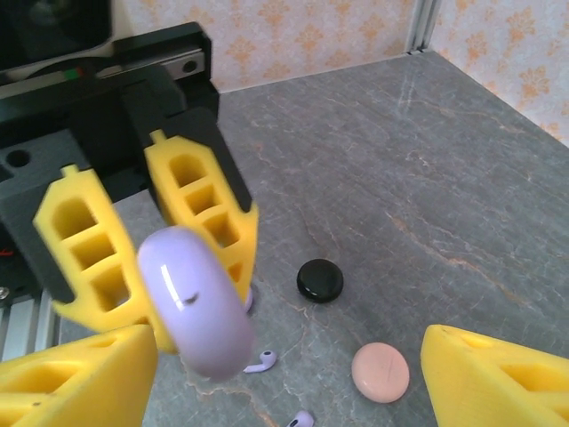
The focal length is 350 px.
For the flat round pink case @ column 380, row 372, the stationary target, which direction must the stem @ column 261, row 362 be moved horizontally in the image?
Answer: right
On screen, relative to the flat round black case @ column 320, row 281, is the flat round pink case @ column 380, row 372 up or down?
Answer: down
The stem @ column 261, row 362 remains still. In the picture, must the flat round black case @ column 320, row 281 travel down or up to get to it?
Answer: down
